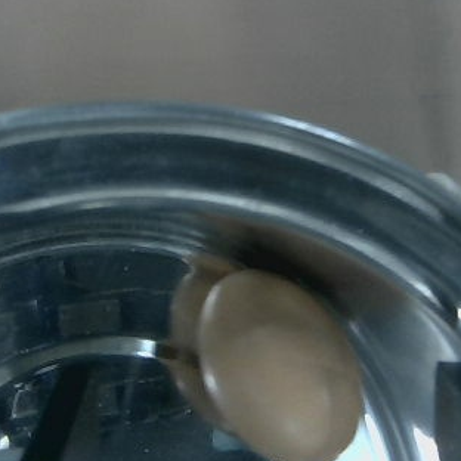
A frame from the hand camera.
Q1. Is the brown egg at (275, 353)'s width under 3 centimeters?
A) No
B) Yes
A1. A

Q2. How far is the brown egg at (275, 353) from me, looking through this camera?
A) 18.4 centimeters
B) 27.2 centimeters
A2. A

